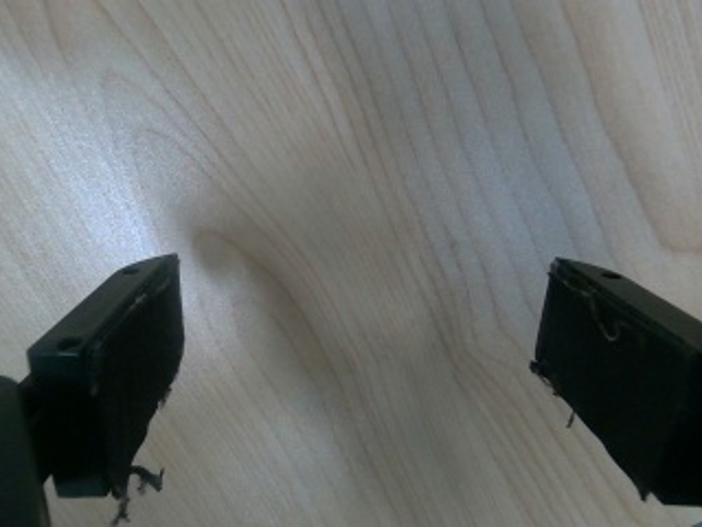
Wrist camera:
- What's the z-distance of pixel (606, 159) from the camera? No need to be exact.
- Roughly 14 cm from the viewpoint.
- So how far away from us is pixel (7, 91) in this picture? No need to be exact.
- Approximately 11 cm.
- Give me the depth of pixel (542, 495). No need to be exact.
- About 16 cm from the camera.
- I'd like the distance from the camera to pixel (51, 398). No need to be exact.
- 6 cm from the camera.
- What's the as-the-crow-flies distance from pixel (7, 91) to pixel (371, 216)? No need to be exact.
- Somewhere around 10 cm.
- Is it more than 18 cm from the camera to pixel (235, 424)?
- no
